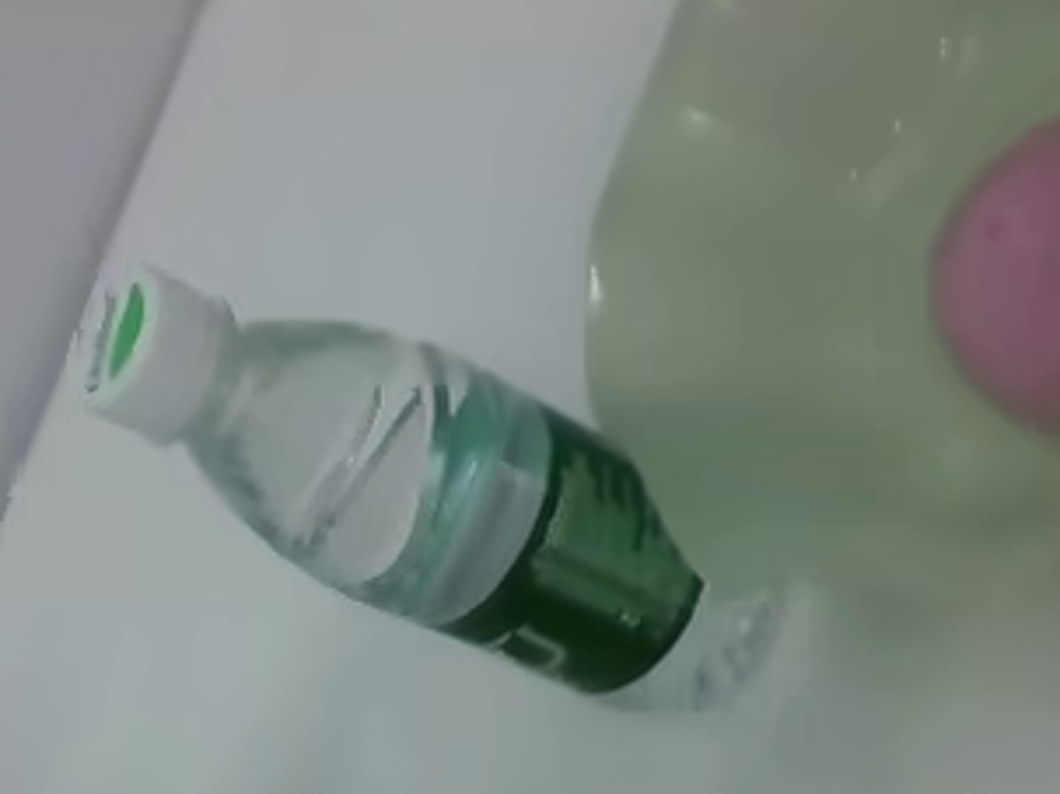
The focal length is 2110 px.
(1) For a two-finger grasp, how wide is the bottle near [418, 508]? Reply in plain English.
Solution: The real width of the bottle near [418, 508] is roughly 5.6 centimetres.
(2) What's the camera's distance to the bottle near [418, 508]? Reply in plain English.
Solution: Measured from the camera, the bottle near [418, 508] is 45.3 centimetres away.
